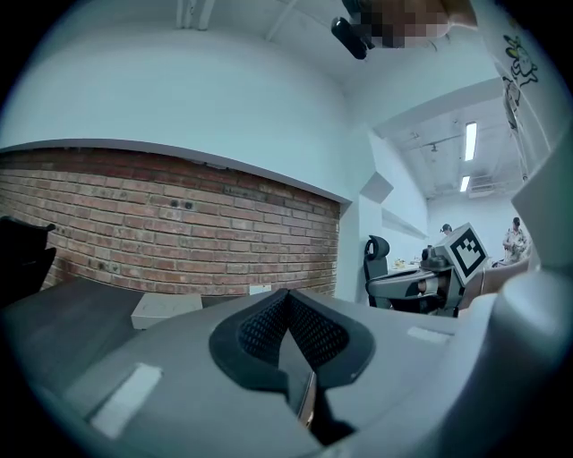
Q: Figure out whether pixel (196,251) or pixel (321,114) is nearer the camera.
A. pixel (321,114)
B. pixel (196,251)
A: B.
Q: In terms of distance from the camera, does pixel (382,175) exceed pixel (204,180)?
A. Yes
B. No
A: A.
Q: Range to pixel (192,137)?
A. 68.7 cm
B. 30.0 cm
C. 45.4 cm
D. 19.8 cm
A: C.
